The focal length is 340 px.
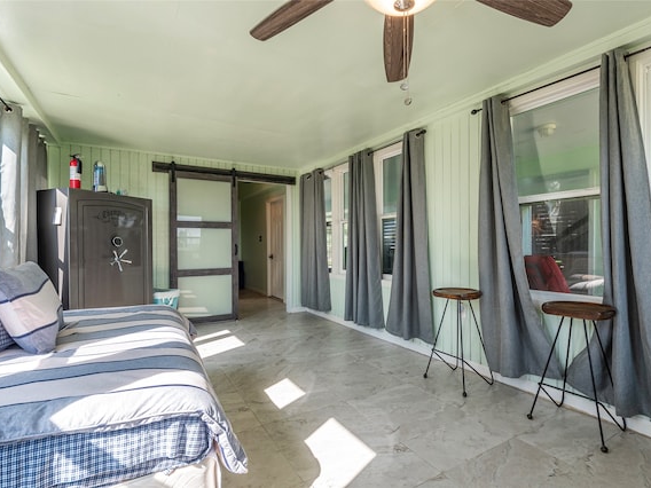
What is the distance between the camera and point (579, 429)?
208cm

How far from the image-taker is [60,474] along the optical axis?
1.05 m

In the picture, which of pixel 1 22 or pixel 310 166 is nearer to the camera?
pixel 1 22

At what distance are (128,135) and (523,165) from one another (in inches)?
169

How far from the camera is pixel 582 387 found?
7.28 ft

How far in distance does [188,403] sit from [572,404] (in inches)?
102

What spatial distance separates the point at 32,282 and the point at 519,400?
3.15m

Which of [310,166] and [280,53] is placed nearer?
[280,53]

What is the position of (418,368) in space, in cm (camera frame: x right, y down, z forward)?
(89, 117, 316)

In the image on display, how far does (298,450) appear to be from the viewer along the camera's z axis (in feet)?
6.30

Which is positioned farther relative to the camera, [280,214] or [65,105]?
[280,214]

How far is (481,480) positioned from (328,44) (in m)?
2.64

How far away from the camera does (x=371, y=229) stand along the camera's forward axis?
4175mm

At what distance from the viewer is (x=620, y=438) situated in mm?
1971

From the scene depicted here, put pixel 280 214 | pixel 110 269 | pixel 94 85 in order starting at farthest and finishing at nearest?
pixel 280 214 → pixel 110 269 → pixel 94 85

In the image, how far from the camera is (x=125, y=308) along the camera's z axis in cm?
244

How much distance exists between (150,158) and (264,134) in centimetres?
194

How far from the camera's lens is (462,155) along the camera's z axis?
3.11 metres

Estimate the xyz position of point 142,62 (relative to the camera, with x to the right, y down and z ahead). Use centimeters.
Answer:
(-131, -131, 247)

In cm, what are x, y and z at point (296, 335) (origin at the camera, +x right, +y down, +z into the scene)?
(-37, 118, 440)

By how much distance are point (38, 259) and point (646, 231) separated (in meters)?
4.95

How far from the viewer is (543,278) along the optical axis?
261cm

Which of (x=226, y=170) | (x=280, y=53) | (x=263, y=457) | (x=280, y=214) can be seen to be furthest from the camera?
(x=280, y=214)
